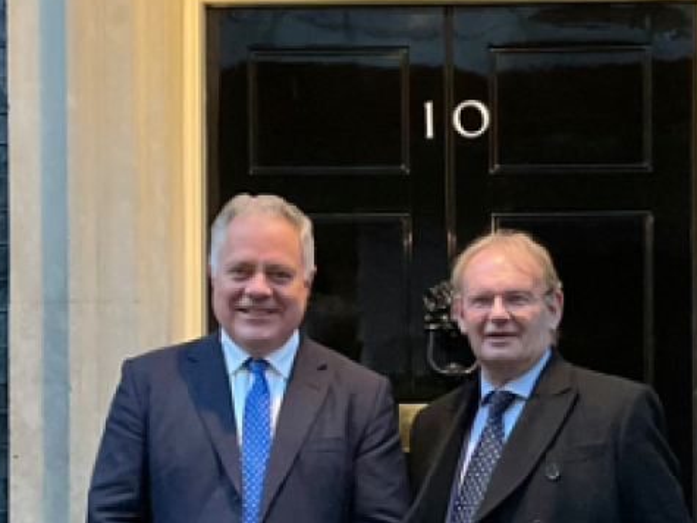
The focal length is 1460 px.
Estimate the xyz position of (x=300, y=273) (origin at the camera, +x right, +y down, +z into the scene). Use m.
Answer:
(-0.11, 0.03, 3.22)

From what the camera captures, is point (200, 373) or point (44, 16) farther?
point (44, 16)

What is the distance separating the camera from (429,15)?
473 centimetres

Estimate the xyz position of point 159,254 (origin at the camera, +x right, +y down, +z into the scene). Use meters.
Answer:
(-0.55, -0.02, 4.29)

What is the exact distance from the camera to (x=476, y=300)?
123 inches

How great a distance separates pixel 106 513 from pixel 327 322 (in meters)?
1.57

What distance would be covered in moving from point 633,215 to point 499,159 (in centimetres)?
46

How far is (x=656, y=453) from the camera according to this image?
3090 millimetres

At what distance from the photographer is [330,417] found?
3.23m

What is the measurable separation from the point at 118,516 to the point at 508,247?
1027 mm

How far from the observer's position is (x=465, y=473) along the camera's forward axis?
315cm

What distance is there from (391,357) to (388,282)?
0.24 metres

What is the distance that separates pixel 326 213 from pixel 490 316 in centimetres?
165

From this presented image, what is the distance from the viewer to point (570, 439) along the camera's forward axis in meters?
3.10

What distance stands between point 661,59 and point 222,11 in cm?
142

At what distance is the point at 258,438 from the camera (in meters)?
3.22

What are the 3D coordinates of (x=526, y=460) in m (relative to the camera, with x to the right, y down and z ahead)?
(0.38, 0.42, 3.07)

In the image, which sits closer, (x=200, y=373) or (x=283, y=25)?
(x=200, y=373)

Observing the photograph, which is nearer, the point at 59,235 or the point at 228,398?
the point at 228,398

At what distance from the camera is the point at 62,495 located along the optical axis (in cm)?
412

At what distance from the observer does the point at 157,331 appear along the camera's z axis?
14.1 feet
